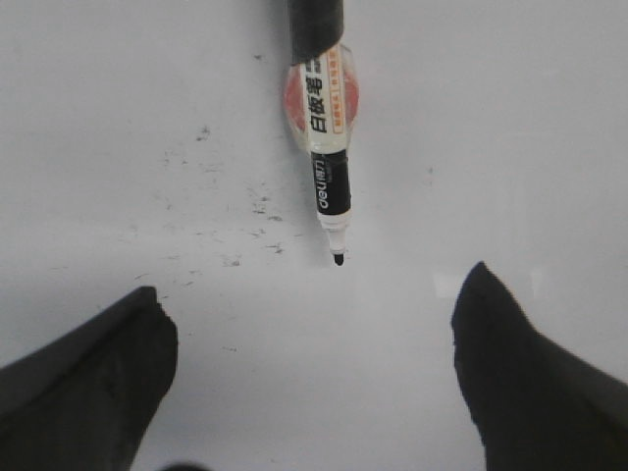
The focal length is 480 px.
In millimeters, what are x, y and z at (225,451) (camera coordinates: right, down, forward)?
(-57, 151, 308)

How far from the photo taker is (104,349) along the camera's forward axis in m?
0.085

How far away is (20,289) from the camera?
24.5 centimetres

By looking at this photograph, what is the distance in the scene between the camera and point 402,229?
231 mm

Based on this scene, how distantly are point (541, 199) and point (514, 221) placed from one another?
0.050 ft

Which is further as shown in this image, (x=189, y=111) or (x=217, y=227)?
(x=217, y=227)

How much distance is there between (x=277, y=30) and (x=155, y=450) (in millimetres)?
264

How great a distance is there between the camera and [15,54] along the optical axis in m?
0.189

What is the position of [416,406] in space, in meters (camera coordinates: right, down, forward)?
(0.061, 0.116, 0.292)

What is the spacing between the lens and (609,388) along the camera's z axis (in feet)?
0.236

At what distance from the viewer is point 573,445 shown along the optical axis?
69 millimetres

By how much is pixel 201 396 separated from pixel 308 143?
176mm

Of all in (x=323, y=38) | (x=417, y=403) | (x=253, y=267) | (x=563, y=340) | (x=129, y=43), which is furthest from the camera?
(x=417, y=403)

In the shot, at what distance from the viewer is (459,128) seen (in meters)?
0.207

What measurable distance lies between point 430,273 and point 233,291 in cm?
10.1

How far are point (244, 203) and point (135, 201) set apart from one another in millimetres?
49

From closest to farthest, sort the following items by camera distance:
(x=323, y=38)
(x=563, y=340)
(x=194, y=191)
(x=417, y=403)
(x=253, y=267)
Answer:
(x=323, y=38) < (x=194, y=191) < (x=253, y=267) < (x=563, y=340) < (x=417, y=403)

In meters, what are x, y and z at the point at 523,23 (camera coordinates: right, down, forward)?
(0.080, -0.074, 0.187)

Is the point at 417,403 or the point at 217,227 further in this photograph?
the point at 417,403

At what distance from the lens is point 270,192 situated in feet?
0.721

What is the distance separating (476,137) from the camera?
209mm

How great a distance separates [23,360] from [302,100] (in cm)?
12.9
